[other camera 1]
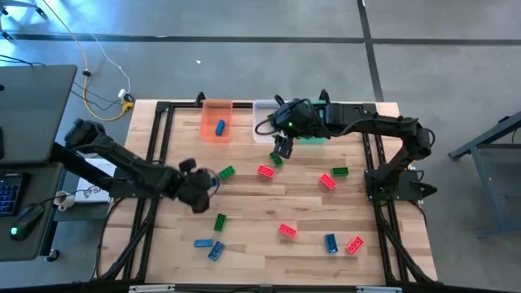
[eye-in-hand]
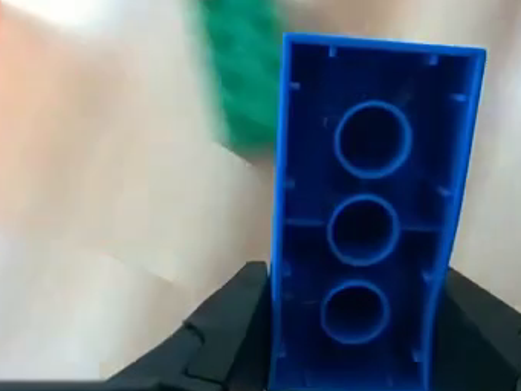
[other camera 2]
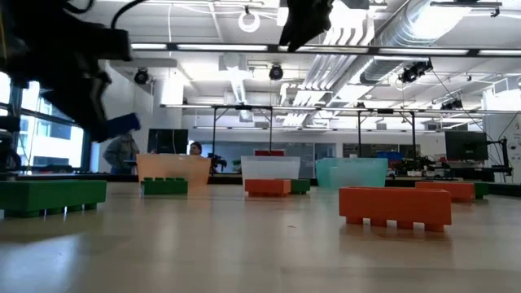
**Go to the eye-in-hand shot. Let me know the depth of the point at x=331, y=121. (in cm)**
8.2 centimetres

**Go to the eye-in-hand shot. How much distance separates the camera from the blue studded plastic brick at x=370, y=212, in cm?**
8.7 centimetres

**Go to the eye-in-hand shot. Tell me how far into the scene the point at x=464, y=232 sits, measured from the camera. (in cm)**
17.1 centimetres

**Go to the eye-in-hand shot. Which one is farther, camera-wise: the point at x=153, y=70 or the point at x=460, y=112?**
the point at x=153, y=70

